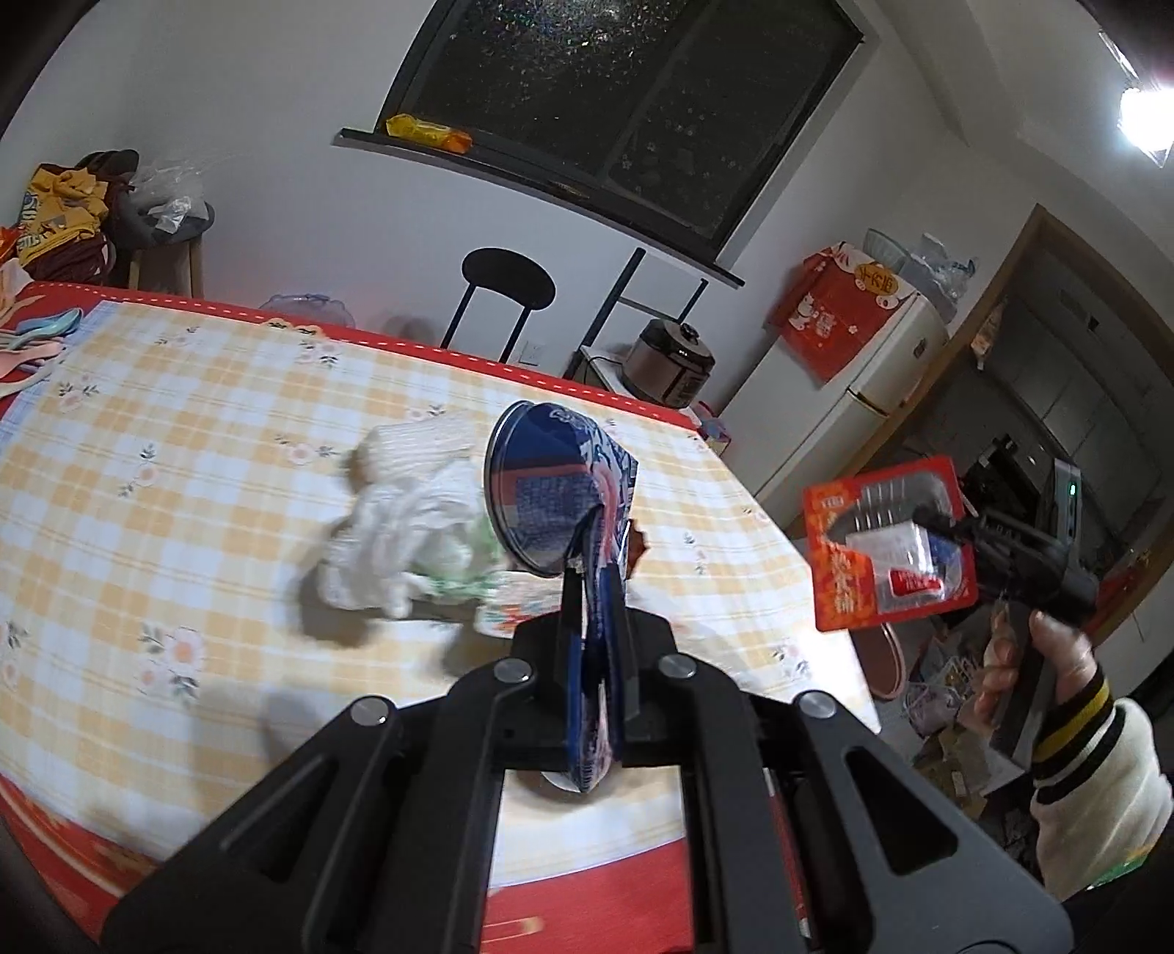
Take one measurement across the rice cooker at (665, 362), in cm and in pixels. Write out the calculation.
Physical size ≈ 26.3 cm
Endpoints: (634, 343), (702, 385)
Size in pixels = sqrt((702 - 634)^2 + (385 - 343)^2) = 80 px
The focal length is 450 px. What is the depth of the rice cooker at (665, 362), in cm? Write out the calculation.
Distance = focal length * physical size / size in pixels = 450 * 26.3 / 80 = 147.9 cm
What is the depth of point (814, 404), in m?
1.66
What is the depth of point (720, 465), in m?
0.74
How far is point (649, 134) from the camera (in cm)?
123.3
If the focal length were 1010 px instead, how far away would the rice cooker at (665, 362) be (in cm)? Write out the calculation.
Distance = focal length * physical size / size in pixels = 1010 * 26.3 / 80 = 332.0 cm
